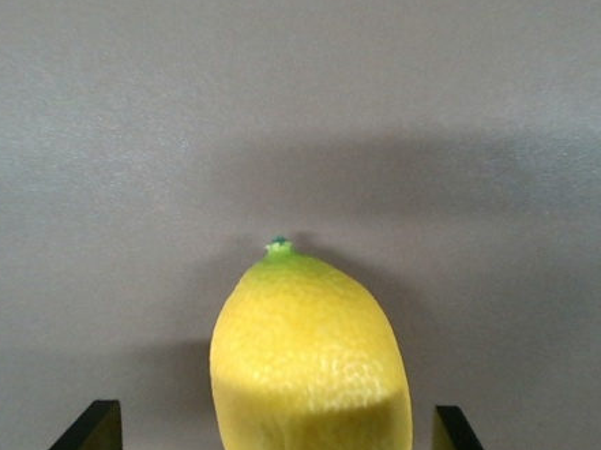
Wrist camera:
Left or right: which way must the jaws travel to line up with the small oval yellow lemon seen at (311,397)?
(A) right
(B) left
(A)
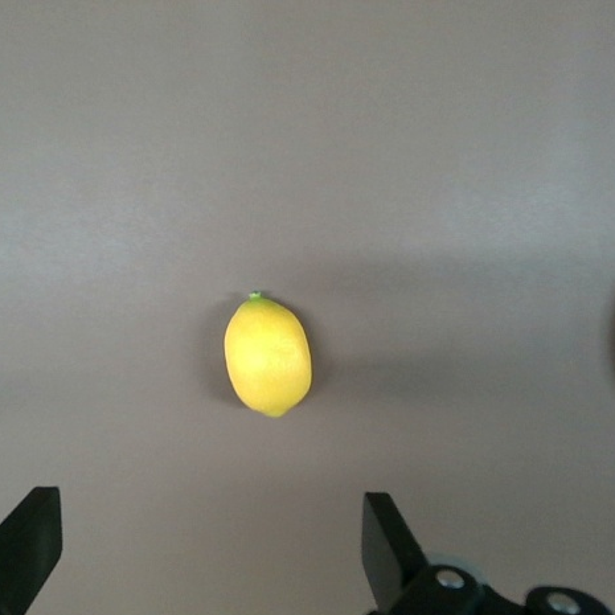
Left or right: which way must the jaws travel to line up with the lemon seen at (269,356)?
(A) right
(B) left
(A)
